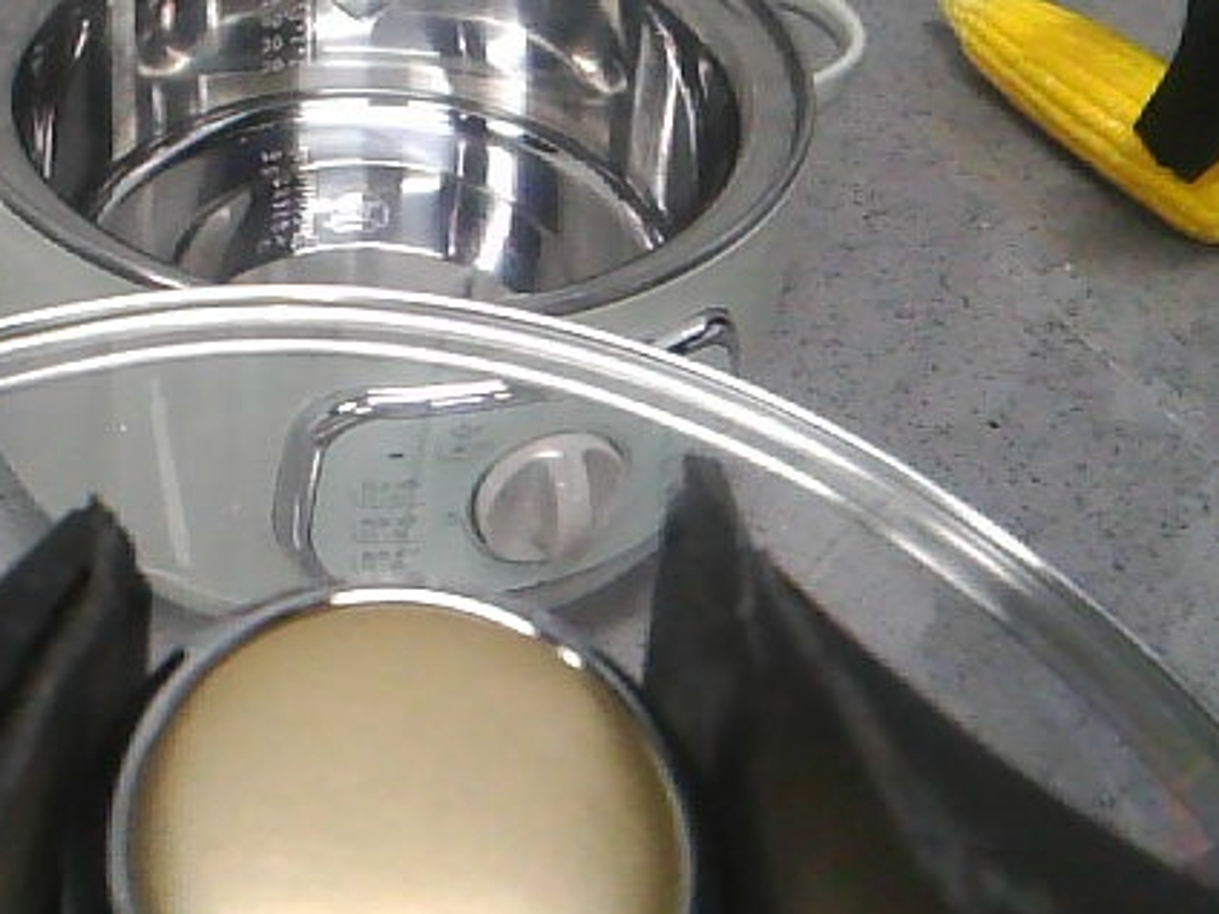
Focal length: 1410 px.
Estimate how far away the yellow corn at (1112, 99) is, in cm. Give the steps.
Physical size ≈ 5.2 cm
Edge pixels: (1077, 156), (1144, 49)
Size in the image = sqrt((1144 - 1077)^2 + (156 - 49)^2) = 126 px
Depth = focal length * physical size / size in the image = 1410 * 5.2 / 126 = 58.2 cm
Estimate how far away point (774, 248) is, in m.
0.36
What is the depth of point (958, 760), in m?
0.08
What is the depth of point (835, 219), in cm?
56.4
